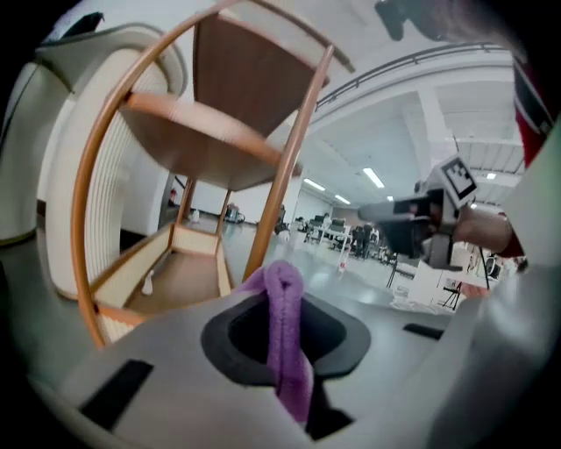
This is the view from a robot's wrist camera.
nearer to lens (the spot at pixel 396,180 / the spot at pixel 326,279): the spot at pixel 326,279
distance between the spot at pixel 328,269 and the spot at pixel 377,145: 9.3 ft
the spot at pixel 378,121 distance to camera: 5.3 ft
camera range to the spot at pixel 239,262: 2.8 ft
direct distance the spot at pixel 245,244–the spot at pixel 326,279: 2.9 ft
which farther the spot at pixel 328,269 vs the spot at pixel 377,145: the spot at pixel 377,145
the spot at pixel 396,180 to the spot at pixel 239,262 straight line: 15.3 ft
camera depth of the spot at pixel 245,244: 4.5 ft
